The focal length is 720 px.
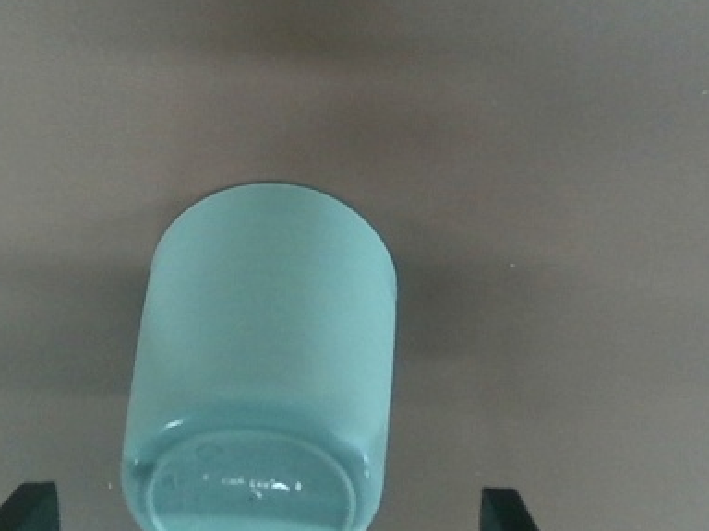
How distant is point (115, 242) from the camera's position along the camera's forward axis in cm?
21.2

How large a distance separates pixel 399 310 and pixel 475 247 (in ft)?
0.103

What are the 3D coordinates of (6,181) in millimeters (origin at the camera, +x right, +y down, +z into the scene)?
(-101, -24, 201)

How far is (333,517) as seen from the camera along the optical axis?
152 mm

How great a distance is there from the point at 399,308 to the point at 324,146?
0.194ft

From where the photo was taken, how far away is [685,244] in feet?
0.711

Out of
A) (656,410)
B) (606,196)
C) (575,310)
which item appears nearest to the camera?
(606,196)

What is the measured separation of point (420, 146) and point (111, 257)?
0.098 m

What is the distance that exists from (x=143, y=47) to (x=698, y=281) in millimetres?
177

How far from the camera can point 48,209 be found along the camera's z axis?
206 millimetres

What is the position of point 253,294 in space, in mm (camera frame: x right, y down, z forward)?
(-24, 7, 167)

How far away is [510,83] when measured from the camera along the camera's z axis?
0.191 metres

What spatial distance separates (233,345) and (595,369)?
0.138 metres

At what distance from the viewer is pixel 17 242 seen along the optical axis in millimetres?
211

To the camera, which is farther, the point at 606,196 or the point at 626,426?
the point at 626,426

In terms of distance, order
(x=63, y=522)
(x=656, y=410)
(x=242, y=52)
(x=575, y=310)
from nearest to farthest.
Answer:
(x=242, y=52) → (x=575, y=310) → (x=656, y=410) → (x=63, y=522)

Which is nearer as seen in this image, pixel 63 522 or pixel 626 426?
pixel 626 426

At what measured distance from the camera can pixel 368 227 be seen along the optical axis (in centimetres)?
21.0

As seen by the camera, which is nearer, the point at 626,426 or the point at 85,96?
the point at 85,96

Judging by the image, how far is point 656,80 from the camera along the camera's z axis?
191 mm

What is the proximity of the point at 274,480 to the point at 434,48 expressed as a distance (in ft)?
0.374

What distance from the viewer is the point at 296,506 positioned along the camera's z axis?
150mm

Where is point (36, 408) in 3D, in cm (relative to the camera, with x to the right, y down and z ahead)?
(-11.1, 5.0, 24.4)
